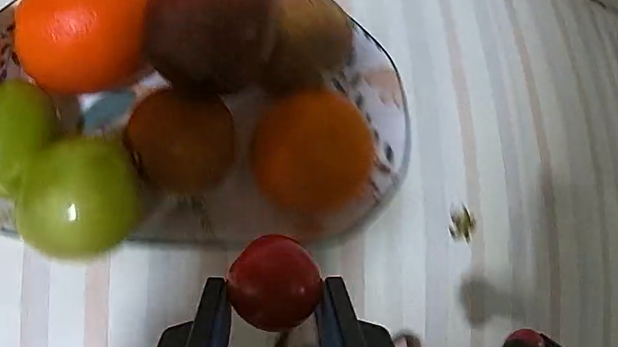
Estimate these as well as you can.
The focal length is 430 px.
Prompt: If you wanted to hide one of these under the other, which would go on top, the dark red apple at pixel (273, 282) or the brown fruit at pixel (212, 12)?
A. the brown fruit
B. the dark red apple
Response: A. the brown fruit

Prompt: Where should a highlight box go to cover the brown fruit at pixel (212, 12), right or left?
A. left
B. right
Response: A. left

